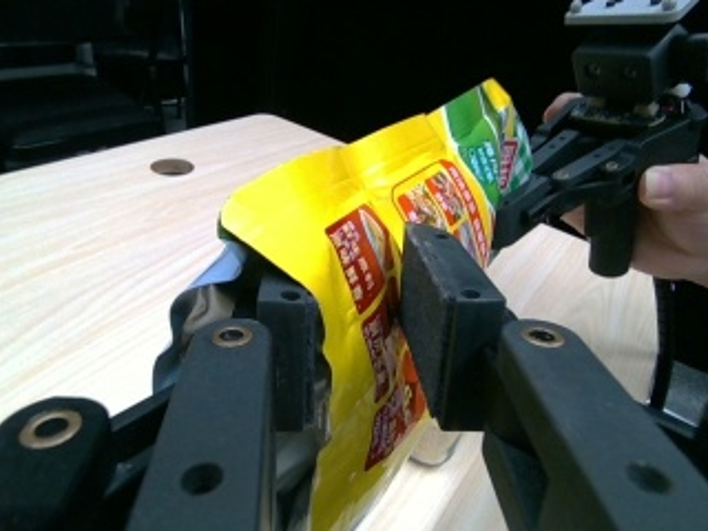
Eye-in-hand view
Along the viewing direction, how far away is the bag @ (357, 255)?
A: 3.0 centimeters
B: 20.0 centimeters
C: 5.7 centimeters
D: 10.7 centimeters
D
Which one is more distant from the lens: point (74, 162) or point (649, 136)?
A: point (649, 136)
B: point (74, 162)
B
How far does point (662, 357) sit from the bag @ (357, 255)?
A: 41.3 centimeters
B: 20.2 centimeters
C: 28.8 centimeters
A
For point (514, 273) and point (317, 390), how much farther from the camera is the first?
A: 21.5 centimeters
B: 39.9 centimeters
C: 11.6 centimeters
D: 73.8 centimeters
B
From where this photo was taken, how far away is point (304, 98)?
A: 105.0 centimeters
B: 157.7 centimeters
B
